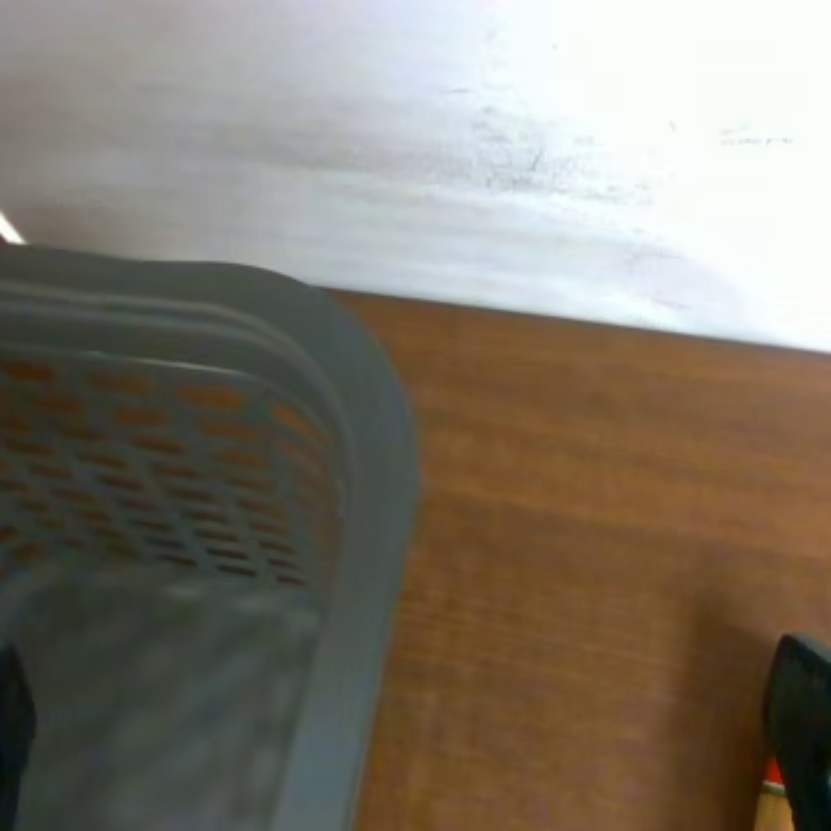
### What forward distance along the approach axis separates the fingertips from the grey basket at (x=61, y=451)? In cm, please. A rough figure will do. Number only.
21

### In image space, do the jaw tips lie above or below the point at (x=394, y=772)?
above

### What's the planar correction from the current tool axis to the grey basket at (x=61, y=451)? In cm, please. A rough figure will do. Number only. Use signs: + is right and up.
[-15, -8]

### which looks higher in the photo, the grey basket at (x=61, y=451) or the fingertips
the grey basket at (x=61, y=451)

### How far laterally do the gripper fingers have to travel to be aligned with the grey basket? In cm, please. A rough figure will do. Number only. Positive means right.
-15

